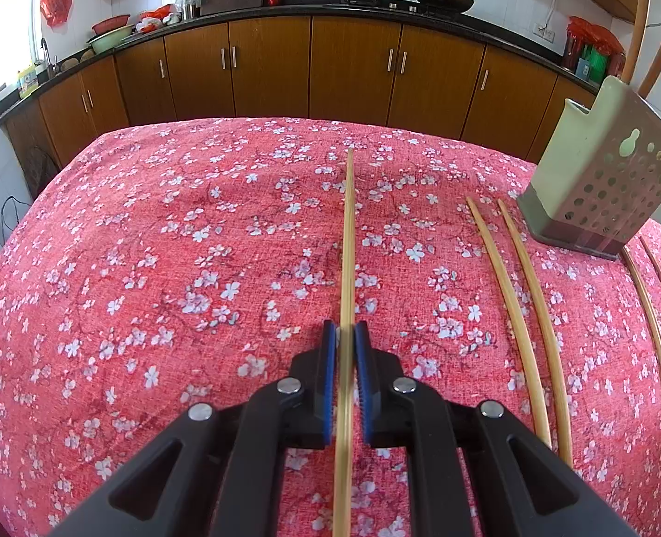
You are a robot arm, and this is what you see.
The straight-line distance between the chopstick at (x=350, y=237) and pixel (x=433, y=156) is 0.139m.
Checking the chopstick at (x=350, y=237) against pixel (x=433, y=156), the farther from the camera turns out to be pixel (x=433, y=156).
Seen from the camera, pixel (x=203, y=373) lies at a depth of 0.113m.
The range from the camera to pixel (x=526, y=209) is 0.194m.
Seen from the camera, pixel (x=160, y=120) lies at a depth of 1.261m.
Pixel (x=191, y=453) has a depth from the camera of 0.049m.
For pixel (x=549, y=84) versus pixel (x=230, y=343), closer to the camera is pixel (x=230, y=343).
In the real scene, pixel (x=526, y=209) and pixel (x=549, y=84) are separated by 1.368m, point to point.
